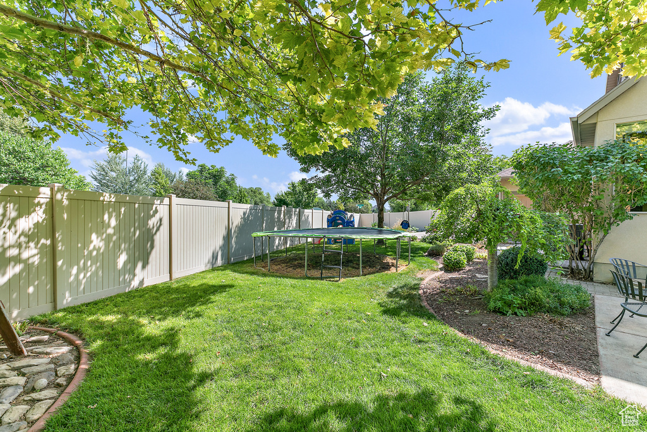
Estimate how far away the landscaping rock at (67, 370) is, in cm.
247.3
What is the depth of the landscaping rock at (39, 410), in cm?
196.4
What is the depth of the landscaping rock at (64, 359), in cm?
263.1
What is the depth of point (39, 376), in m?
2.342
